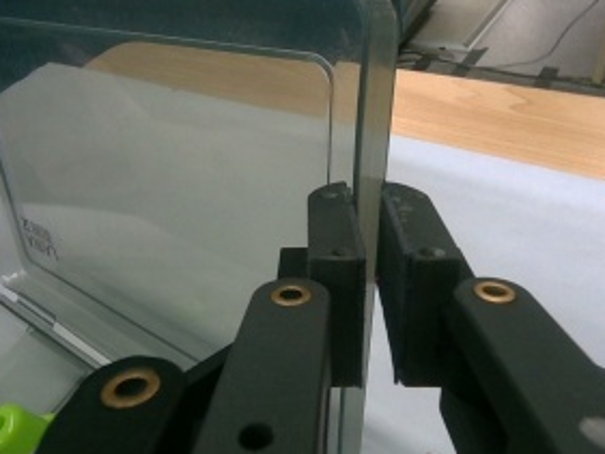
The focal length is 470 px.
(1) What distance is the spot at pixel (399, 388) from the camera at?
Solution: Roughly 19cm.
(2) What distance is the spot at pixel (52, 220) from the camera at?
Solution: Roughly 22cm.
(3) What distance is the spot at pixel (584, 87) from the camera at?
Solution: Roughly 129cm.
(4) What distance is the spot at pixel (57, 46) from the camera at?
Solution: Roughly 17cm.
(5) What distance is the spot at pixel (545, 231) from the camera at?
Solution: Roughly 22cm.
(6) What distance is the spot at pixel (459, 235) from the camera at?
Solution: Roughly 23cm.
